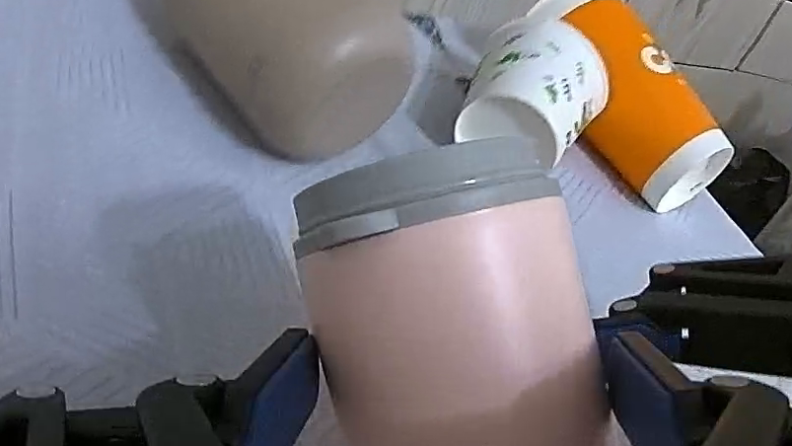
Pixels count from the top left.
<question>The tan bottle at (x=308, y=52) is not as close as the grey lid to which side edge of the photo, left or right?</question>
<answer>right</answer>
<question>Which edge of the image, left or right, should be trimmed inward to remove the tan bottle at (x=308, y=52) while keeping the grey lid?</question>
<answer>left</answer>
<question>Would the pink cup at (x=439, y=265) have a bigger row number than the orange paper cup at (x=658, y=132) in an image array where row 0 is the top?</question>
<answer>yes</answer>
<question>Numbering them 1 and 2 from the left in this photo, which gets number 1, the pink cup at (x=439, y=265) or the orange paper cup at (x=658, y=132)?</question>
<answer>the pink cup</answer>
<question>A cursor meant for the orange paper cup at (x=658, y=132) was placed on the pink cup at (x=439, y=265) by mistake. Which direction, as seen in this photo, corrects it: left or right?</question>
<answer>right</answer>
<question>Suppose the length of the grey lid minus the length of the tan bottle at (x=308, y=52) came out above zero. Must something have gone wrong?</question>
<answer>yes</answer>
